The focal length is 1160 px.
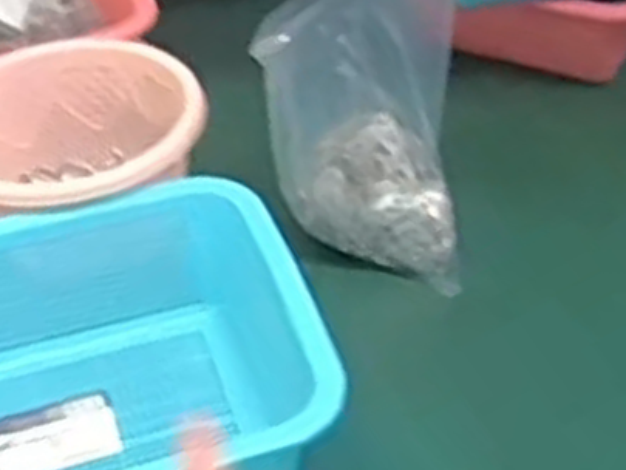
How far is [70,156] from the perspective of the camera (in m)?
0.703

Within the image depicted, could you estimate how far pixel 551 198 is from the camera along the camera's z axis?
2.224 feet

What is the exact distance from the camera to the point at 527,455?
544 millimetres

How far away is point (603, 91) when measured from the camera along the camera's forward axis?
30.97 inches

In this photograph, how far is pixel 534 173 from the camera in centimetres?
68.9

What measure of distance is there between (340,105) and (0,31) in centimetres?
23.2

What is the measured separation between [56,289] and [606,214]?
315 mm

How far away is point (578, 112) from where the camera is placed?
2.484ft

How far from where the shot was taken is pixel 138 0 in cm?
75.8

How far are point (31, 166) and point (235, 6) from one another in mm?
285

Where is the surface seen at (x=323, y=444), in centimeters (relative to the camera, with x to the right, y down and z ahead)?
(0.5, 10.0, 54.9)

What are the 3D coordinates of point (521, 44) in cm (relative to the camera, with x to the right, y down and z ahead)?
(13.3, -12.1, 74.8)

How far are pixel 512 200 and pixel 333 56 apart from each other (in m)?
0.145

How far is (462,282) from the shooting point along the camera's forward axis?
2.059ft

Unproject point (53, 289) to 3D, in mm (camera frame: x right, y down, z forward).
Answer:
(-133, 28, 592)

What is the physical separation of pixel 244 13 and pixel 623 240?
388mm

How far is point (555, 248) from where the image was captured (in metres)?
0.649

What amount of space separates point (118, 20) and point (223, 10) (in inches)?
7.04
